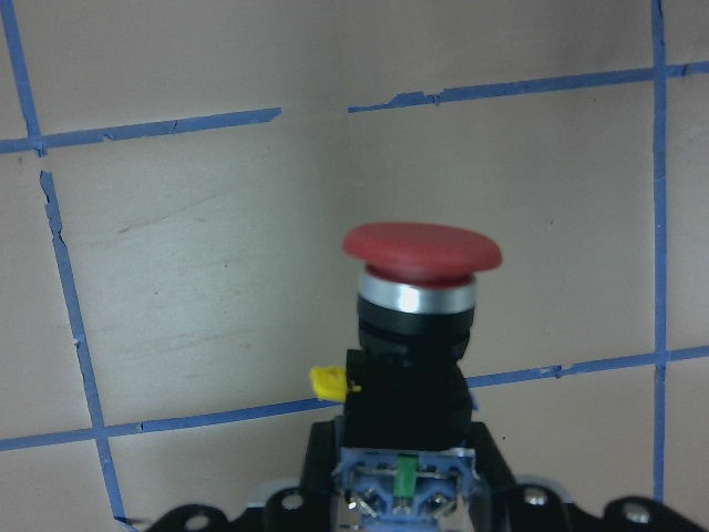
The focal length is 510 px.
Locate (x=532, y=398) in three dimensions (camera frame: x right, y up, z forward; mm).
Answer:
(153, -114, 450)

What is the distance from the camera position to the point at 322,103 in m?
0.396

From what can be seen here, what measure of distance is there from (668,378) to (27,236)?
55.0cm

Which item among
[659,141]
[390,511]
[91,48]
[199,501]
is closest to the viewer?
[390,511]

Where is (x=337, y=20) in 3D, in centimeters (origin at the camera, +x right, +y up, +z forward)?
(-1.5, 18.7, 38.7)

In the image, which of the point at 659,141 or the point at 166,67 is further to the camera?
the point at 659,141

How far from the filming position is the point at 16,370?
418mm

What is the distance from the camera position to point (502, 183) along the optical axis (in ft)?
1.363

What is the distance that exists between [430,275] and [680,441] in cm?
45.7

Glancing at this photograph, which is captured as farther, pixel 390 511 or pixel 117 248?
pixel 117 248

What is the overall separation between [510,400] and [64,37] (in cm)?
45.7

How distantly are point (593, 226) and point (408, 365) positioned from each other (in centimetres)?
34.6

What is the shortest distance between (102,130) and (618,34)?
40.6 cm

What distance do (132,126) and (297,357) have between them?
0.222 metres

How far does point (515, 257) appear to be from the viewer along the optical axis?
427mm

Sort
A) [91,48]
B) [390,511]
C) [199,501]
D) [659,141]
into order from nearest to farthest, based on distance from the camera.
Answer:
[390,511], [91,48], [659,141], [199,501]

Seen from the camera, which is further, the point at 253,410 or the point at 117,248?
the point at 253,410

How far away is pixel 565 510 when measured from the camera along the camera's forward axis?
0.108 m

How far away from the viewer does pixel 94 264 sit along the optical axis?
0.407 metres

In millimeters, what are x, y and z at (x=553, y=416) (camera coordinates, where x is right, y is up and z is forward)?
(173, -131, 454)

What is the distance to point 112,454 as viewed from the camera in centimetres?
43.5

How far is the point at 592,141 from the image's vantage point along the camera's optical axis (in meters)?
0.414

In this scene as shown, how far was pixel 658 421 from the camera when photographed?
1.514 ft
